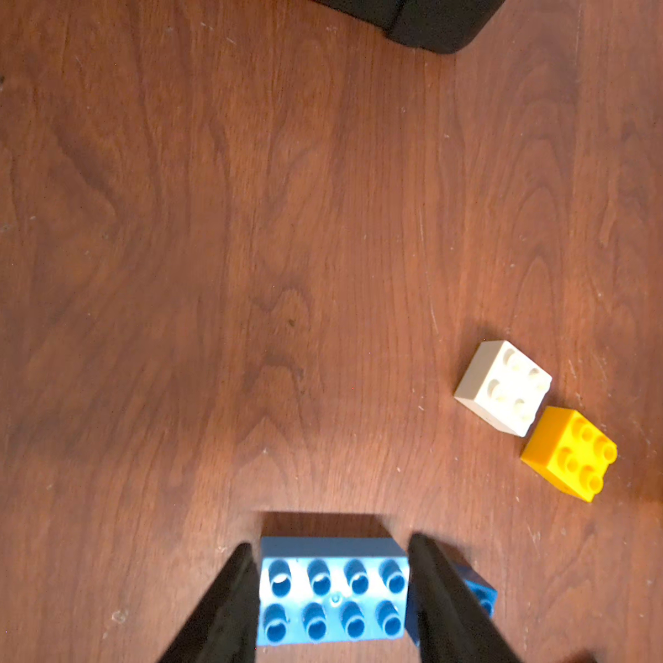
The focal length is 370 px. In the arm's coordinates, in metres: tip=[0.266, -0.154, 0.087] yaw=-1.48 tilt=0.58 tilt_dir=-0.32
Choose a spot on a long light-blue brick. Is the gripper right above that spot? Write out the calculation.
Long light-blue brick: pixel (332, 591)
Spot straight below the gripper: (301, 463)
Gap right in the picture ≈ 0.009 m
Gap up in the picture ≈ -0.042 m
Picture right, in the arm's axes = (cos(yaw), sin(yaw)) = (cos(-1.48), sin(-1.48)) = (0.091, -0.996)
Picture up, in the arm's axes = (-sin(yaw), cos(yaw)) = (0.996, 0.091)
Move = gap right × picture right + gap up × picture up = 0.009 × (0.091, -0.996) + (-0.042) × (0.996, 0.091) = (-0.041, -0.013) m
Goal = tip + move = (0.266, -0.154) + (-0.041, -0.013) = (0.225, -0.167) m
Distance to move = √((-0.041)² + (-0.013)²) = 0.043 m
Lined up (within 0.02 m)? 0.043 ≥ 0.02, so no
